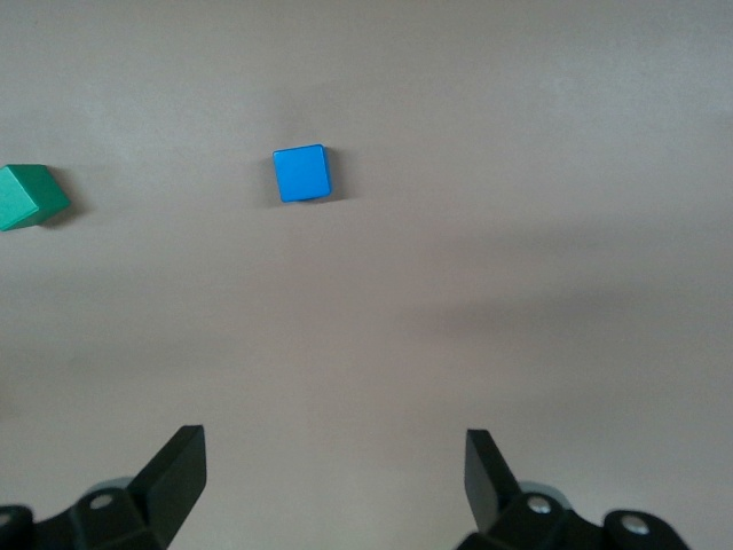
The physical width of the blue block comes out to 5.1 centimeters.
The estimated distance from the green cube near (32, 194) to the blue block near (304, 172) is 26.6 centimeters.
